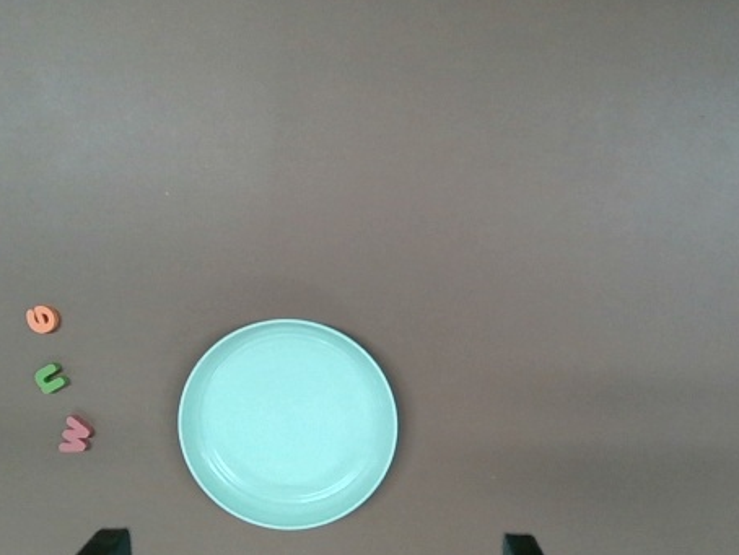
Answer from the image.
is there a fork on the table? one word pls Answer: No
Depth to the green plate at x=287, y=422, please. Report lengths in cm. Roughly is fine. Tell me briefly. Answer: It's 58 cm away.
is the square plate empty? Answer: plate's round, but yes, empty
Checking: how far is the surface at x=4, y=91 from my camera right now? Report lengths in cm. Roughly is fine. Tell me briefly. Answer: It's 56 cm away.
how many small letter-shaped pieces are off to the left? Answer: three of them
